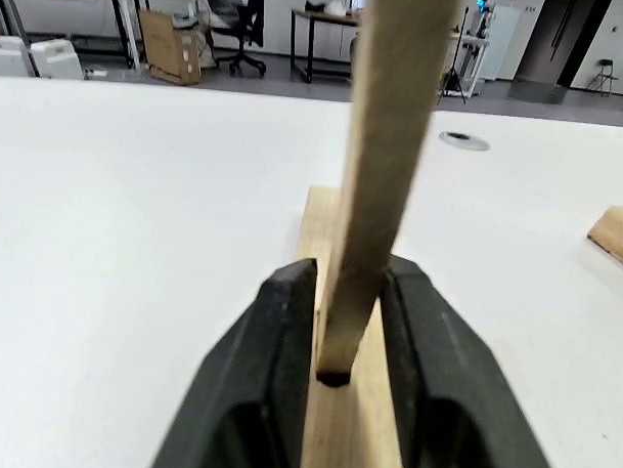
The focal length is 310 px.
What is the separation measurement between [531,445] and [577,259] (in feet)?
0.818

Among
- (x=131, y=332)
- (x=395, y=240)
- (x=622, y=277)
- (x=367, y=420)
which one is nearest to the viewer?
(x=395, y=240)

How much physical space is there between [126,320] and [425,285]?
13.8cm

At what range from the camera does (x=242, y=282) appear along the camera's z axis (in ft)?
0.566

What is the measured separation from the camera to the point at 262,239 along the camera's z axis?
0.206 metres

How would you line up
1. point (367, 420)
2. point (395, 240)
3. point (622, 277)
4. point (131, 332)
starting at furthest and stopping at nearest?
point (622, 277), point (131, 332), point (367, 420), point (395, 240)

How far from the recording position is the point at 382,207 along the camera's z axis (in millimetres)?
61

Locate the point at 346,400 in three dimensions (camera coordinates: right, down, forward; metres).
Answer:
(0.012, 0.059, 0.106)

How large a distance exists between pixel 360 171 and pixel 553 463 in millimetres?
136

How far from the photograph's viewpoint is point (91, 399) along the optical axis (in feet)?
0.377

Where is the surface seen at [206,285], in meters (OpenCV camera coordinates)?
(-0.057, 0.028, 0.169)

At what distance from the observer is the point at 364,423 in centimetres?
10.0

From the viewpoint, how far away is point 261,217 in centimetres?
22.7

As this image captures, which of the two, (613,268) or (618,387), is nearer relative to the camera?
(618,387)

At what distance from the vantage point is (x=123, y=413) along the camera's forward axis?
4.40 inches

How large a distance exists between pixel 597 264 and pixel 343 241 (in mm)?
263

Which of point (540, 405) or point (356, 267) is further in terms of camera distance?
point (540, 405)

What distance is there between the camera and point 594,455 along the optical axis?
4.33 inches

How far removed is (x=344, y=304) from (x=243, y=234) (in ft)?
0.463

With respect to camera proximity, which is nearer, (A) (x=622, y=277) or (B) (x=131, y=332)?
(B) (x=131, y=332)

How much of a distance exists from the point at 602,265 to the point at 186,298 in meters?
0.290

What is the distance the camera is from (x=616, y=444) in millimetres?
113

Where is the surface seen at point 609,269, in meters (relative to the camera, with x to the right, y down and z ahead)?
(0.221, 0.027, 0.218)
